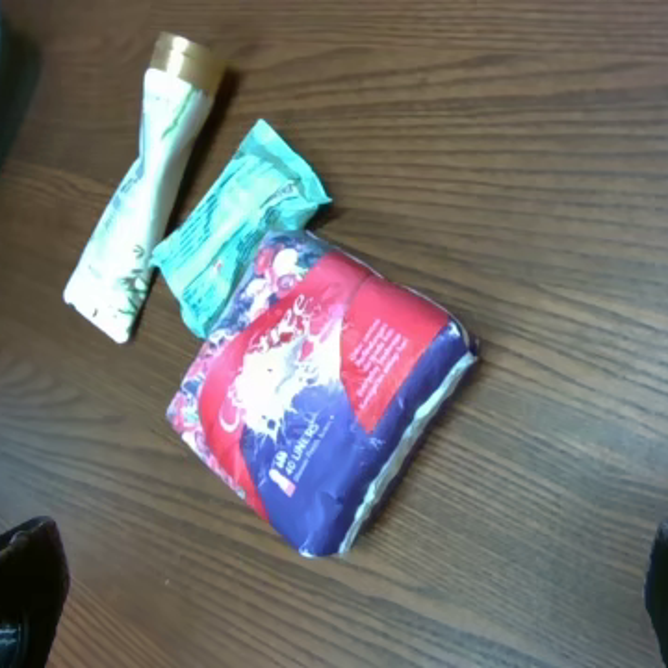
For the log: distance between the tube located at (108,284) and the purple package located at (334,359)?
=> 22.3 cm.
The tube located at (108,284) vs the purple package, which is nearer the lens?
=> The purple package.
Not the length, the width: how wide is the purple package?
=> 12.2 cm.
